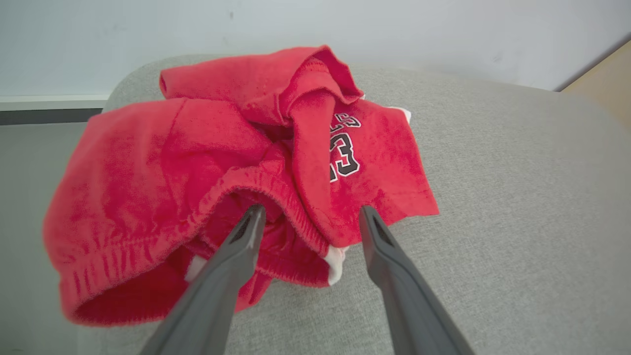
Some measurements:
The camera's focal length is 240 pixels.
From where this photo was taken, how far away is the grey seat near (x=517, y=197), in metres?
About 0.183 m from the camera.

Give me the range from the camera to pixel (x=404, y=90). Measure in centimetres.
The depth is 22.3 cm.

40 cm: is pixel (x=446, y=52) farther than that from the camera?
Yes

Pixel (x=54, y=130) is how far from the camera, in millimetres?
Around 465 mm.

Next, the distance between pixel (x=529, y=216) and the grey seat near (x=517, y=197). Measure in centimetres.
Around 1.6 cm, point to point.

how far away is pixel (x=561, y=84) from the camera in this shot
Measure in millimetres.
The camera is 656 mm from pixel (x=561, y=84).

